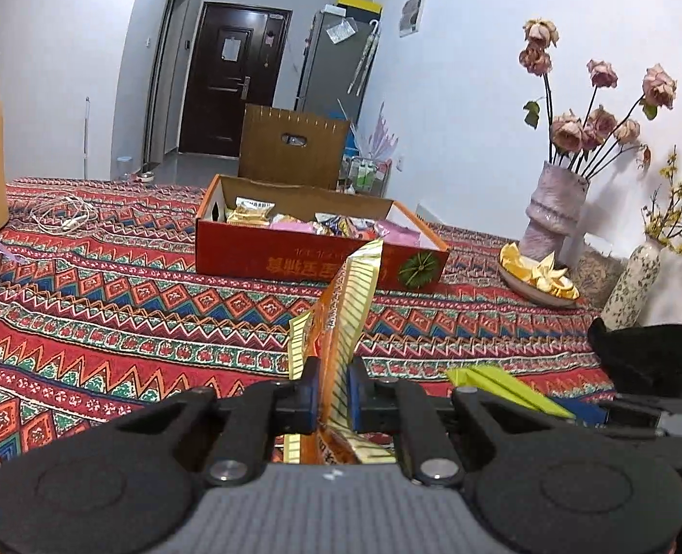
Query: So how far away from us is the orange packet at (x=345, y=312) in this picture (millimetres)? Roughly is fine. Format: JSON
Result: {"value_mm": 135}
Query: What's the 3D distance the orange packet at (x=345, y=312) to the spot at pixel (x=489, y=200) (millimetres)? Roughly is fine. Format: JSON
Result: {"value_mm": 1236}
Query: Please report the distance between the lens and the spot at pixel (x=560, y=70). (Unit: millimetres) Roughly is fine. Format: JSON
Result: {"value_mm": 812}
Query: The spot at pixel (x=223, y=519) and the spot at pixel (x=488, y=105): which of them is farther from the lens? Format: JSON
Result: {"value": "spot at pixel (x=488, y=105)"}
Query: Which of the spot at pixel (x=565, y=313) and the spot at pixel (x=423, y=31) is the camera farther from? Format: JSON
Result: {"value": "spot at pixel (x=423, y=31)"}
